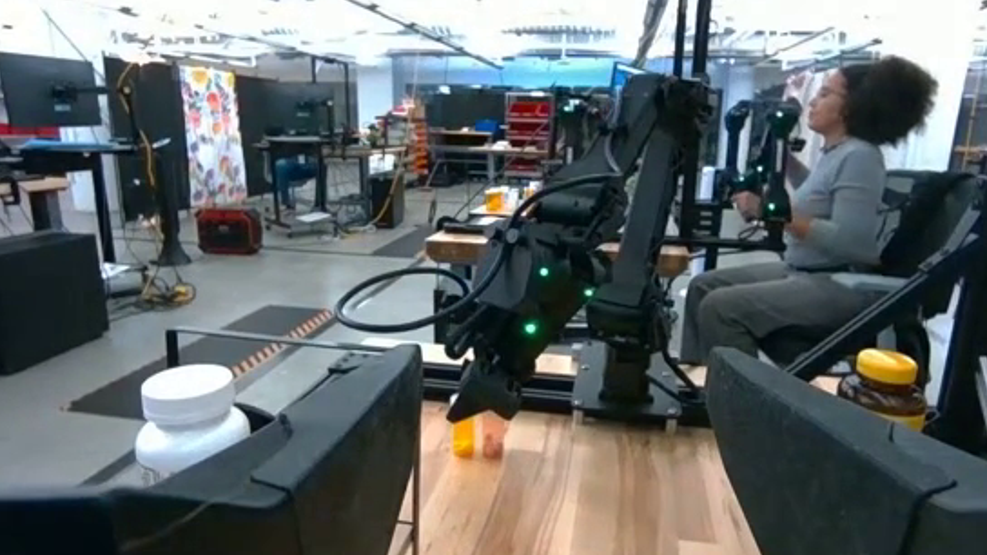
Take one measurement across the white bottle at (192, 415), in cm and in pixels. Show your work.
Real span ~ 5.8 cm
Opposite edges: (138, 434), (232, 402)
Span in pixels = sqrt((232 - 138)**2 + (434 - 402)**2) = 99 px
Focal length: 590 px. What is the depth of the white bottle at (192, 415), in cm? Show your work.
Depth = focal length * real span / span in pixels = 590 * 5.8 / 99 = 34.6 cm
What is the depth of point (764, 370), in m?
0.09
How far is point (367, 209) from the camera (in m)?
5.75
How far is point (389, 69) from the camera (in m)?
5.26
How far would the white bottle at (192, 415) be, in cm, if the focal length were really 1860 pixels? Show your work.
Depth = focal length * real span / span in pixels = 1860 * 5.8 / 99 = 109.0 cm
